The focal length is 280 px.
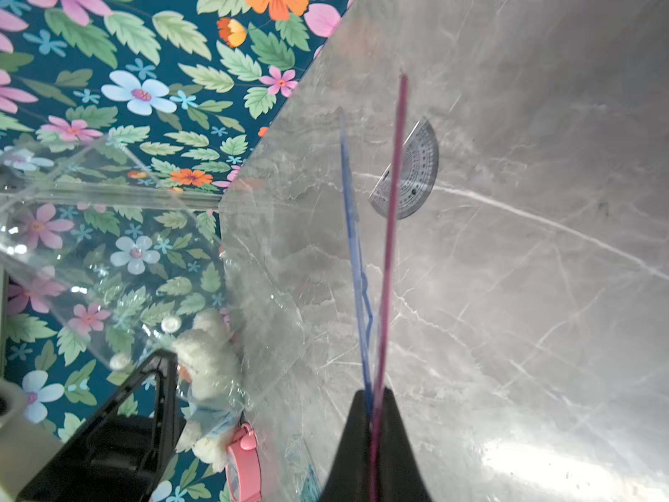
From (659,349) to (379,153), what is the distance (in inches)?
10.00

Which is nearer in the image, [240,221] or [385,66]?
[385,66]

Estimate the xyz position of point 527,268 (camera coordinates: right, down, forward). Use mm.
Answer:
(135, 11, 181)

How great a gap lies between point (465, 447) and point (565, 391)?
0.323 ft

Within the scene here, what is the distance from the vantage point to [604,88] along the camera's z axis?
14.3 centimetres

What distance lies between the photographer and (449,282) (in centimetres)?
23.2

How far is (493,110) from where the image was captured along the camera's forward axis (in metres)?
0.20

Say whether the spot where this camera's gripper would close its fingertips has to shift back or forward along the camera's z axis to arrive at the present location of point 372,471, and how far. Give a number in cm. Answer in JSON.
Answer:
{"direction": "back", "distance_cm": 2.3}

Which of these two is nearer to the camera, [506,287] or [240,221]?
[506,287]

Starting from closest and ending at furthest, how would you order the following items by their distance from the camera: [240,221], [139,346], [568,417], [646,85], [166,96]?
[646,85], [568,417], [166,96], [240,221], [139,346]

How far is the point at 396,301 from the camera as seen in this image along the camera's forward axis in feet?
0.93

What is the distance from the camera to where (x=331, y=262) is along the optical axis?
1.236 feet

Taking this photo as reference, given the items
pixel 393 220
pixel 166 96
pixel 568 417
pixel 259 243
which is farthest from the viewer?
pixel 259 243

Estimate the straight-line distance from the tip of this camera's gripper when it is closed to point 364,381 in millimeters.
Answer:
235

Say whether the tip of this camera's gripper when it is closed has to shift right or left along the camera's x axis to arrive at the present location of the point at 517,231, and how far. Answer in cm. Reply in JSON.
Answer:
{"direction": "right", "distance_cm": 11.8}

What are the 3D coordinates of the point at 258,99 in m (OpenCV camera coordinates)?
(-0.127, -0.245, 0.496)

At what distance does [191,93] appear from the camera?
0.47 metres

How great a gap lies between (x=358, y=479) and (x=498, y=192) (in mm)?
197

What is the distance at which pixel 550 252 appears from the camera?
0.17 metres

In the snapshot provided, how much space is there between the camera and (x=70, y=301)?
66.8 cm

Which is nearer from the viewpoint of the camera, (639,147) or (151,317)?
(639,147)

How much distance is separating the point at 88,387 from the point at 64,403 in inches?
1.50

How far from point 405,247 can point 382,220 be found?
1.60 inches

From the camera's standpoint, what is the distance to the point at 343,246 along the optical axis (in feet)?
1.15

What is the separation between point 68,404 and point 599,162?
35.49 inches

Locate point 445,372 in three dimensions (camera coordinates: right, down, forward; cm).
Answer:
(9.9, 9.9, 23.8)

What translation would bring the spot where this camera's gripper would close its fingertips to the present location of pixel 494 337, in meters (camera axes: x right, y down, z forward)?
(0.110, 0.013, 0.106)
